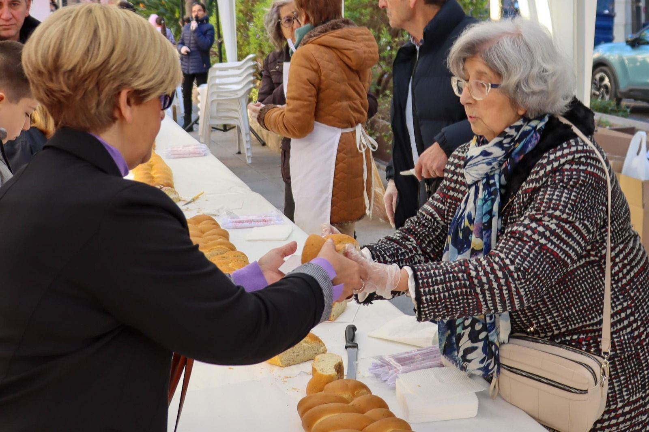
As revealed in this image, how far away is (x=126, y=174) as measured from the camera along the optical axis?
4.16ft

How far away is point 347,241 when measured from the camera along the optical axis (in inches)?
86.7

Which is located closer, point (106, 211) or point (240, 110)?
point (106, 211)

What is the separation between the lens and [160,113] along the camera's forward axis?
128 centimetres

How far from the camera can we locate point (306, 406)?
5.45ft

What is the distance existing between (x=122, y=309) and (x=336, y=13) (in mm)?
3084

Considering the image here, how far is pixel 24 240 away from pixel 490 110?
4.29ft

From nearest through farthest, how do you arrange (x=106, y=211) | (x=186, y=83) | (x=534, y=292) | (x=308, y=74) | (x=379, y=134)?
1. (x=106, y=211)
2. (x=534, y=292)
3. (x=308, y=74)
4. (x=379, y=134)
5. (x=186, y=83)

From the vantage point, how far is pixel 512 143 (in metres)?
1.83

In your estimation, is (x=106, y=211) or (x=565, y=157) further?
(x=565, y=157)

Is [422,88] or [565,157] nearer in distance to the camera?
[565,157]

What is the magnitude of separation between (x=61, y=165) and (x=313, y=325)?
582 mm

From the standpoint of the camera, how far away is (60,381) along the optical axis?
3.65 feet

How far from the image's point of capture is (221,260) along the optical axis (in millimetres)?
2574

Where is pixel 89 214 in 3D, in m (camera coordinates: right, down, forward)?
(-0.39, 0.00, 1.07)

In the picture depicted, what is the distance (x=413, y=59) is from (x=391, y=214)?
0.81m

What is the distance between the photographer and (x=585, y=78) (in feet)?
11.2

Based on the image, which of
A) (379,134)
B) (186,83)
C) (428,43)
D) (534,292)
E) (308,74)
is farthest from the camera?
(186,83)

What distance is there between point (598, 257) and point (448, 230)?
542mm

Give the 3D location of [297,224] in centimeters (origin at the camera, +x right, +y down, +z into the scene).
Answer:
(-18, 5, 424)

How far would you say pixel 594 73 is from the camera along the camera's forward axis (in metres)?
11.5

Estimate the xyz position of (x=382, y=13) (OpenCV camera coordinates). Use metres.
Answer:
(0.79, -2.74, 8.66)

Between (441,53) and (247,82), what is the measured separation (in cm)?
656
